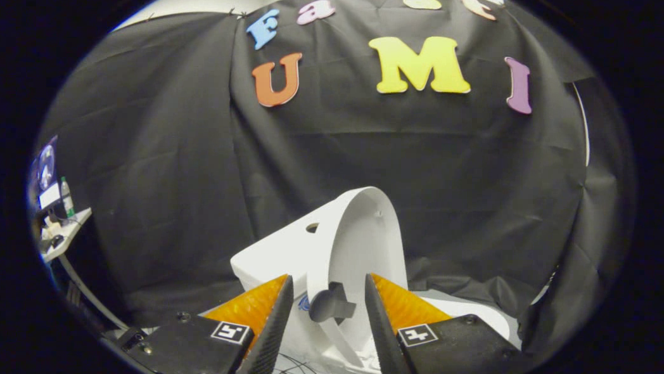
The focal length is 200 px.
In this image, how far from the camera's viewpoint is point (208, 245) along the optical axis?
1.03m

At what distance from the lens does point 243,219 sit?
124.5cm

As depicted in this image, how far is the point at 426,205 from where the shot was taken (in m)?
0.91

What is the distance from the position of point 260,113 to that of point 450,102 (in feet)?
3.24

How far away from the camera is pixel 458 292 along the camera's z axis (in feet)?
2.98

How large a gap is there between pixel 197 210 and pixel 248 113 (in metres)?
0.70

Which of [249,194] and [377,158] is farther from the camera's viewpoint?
[249,194]

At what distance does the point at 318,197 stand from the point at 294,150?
1.074ft

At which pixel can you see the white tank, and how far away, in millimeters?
(269, 254), 313 millimeters

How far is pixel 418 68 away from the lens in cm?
65.4

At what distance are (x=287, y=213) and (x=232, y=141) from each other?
63.2 centimetres

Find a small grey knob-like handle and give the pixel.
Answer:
(331, 303)

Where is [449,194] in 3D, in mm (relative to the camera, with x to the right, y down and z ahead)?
(551, 36, 846)

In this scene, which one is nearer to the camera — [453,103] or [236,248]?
[453,103]

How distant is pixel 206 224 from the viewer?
3.377ft

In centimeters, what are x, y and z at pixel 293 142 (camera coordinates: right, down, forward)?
(-21.1, -28.3, 108.8)

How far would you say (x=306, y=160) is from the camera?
109.7cm

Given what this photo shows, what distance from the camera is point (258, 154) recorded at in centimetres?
118.6

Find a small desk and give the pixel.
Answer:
(67,229)

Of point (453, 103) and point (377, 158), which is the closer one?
point (453, 103)
